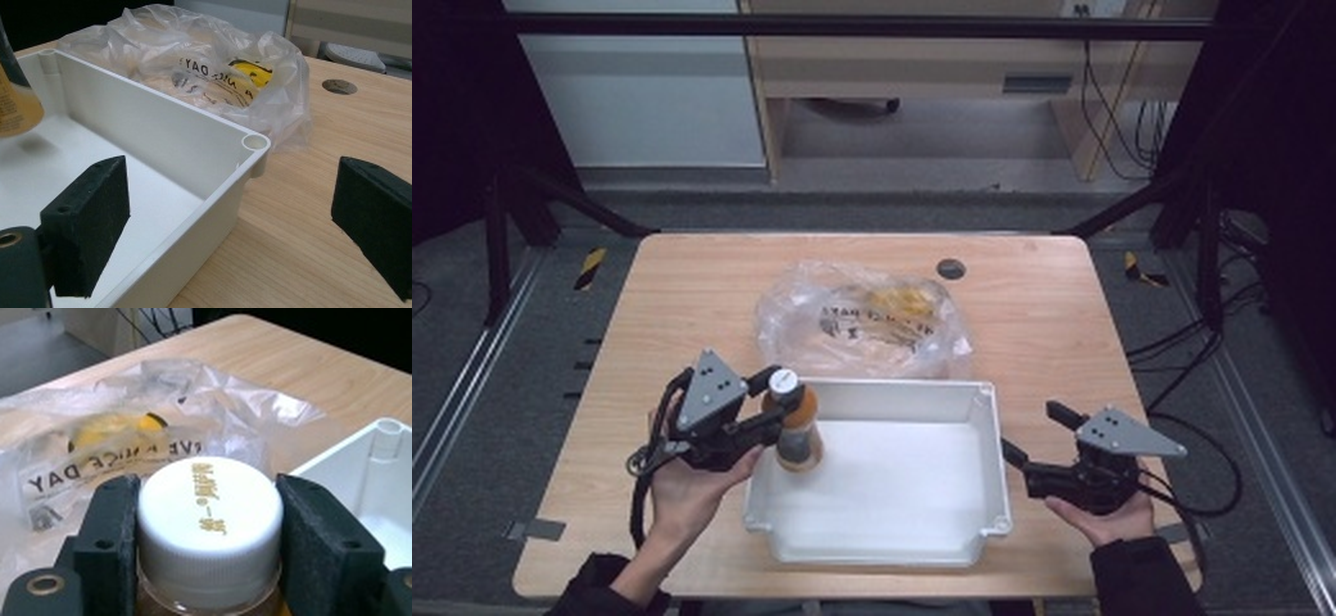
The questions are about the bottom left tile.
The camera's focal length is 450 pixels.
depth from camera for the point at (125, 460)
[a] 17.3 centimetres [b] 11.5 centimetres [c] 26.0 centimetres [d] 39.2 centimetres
[d]
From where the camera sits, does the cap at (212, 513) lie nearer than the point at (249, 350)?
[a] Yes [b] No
[a]
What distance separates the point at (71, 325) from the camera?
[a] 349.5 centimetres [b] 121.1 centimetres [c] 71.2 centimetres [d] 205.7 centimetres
[d]
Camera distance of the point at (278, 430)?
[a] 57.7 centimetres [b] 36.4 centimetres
[b]
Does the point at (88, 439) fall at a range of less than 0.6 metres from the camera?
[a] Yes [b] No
[a]
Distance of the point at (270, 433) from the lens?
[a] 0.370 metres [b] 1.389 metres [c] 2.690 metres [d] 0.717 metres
[a]
